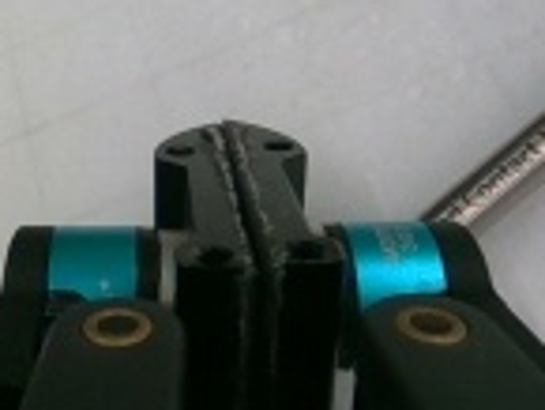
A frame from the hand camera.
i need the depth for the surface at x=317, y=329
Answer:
7.5 cm
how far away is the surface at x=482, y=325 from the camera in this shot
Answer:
7.0 cm
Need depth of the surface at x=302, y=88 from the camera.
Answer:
13.1 cm
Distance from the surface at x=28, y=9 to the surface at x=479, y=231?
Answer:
9.3 cm
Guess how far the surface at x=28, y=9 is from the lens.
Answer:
15.1 cm
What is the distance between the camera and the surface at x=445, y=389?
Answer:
6.1 cm
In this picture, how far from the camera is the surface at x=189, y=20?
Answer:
14.1 cm
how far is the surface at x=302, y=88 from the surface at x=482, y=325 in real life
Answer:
6.8 cm
